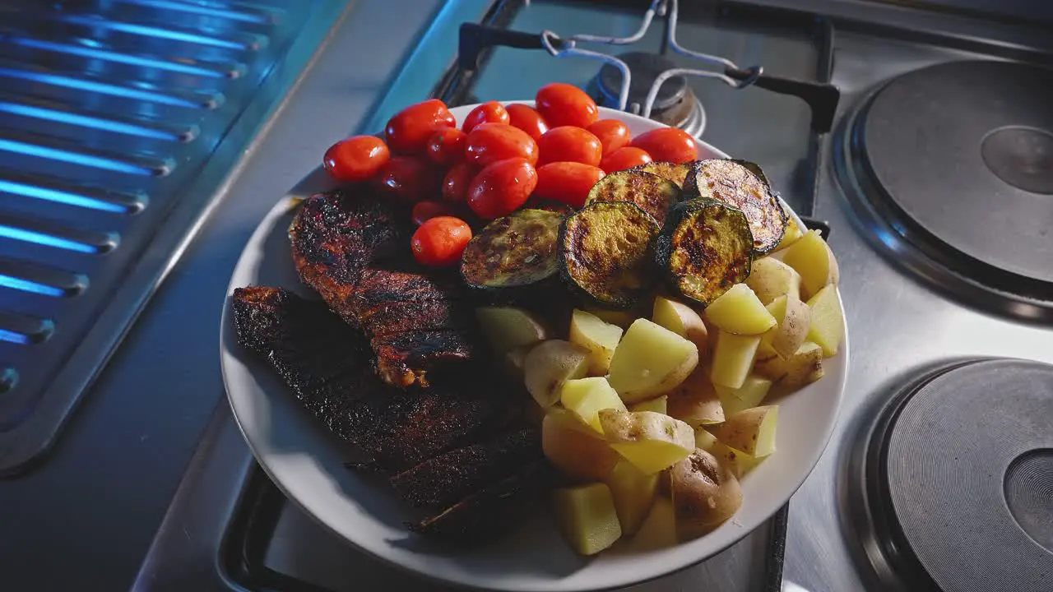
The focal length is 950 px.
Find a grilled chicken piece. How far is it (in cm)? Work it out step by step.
Pixel: (357, 386)
Edges: (233, 307), (465, 444)
Apparent size = sqrt((465 - 233)^2 + (444 - 307)^2) = 269 px
Physical size: about 11.7 cm
Depth = focal length * physical size / apparent size = 950 * 11.7 / 269 = 41.3 cm
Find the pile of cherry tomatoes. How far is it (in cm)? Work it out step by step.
Pixel: (494, 162)
Edges: (336, 178), (687, 134)
Apparent size = sqrt((687 - 336)^2 + (178 - 134)^2) = 354 px
Physical size: about 18.8 cm
Depth = focal length * physical size / apparent size = 950 * 18.8 / 354 = 50.5 cm
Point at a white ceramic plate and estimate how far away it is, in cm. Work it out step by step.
Pixel: (527, 543)
Edges: (233, 404), (772, 514)
Apparent size = sqrt((772 - 233)^2 + (514 - 404)^2) = 550 px
Physical size: about 22.8 cm
Depth = focal length * physical size / apparent size = 950 * 22.8 / 550 = 39.4 cm
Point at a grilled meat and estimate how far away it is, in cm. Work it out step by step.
Pixel: (380, 287)
Edges: (307, 201), (450, 364)
Apparent size = sqrt((450 - 307)^2 + (364 - 201)^2) = 217 px
Physical size: about 10.2 cm
Depth = focal length * physical size / apparent size = 950 * 10.2 / 217 = 44.7 cm
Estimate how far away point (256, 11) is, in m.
0.69
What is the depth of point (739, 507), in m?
0.39
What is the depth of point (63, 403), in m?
0.46
